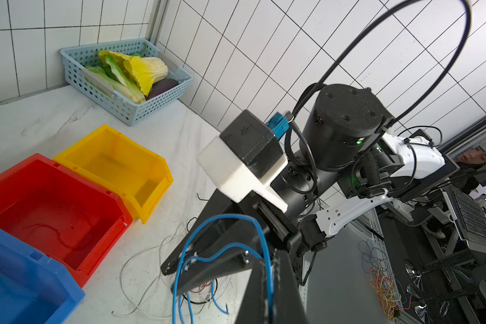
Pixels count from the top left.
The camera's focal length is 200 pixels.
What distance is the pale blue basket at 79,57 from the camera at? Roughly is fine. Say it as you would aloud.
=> fifty-two centimetres
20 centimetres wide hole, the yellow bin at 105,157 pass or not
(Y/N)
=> Y
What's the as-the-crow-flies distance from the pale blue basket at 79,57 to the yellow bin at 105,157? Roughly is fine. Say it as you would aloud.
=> twenty-seven centimetres
